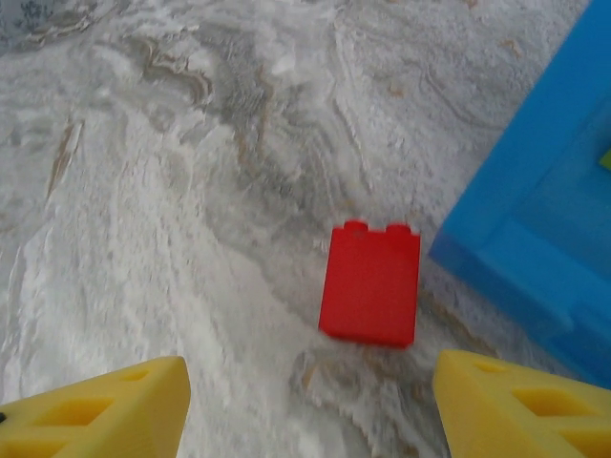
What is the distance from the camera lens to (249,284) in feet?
0.554

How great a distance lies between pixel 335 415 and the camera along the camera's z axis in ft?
0.472

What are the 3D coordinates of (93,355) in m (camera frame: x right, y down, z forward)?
(-0.099, 0.058, 0.171)

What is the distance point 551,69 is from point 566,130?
0.042ft

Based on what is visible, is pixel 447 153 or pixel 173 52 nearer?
pixel 447 153

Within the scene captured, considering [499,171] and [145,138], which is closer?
[499,171]

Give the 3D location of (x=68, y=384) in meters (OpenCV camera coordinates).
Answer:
(-0.109, 0.070, 0.168)

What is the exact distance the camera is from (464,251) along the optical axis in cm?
10.7

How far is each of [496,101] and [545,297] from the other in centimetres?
11.8

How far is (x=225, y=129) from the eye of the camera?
0.202m

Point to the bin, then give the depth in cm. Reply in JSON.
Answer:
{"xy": [535, 239], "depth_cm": 10.1}

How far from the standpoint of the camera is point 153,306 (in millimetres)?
174

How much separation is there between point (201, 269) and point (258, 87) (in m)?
0.107

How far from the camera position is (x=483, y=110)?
179 millimetres

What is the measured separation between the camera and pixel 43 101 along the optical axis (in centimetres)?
23.7

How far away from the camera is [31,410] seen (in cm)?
6.5

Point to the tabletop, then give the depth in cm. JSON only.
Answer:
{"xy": [143, 191], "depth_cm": 19.8}

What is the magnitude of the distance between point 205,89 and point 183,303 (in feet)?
0.407

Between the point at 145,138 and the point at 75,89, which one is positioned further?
the point at 75,89
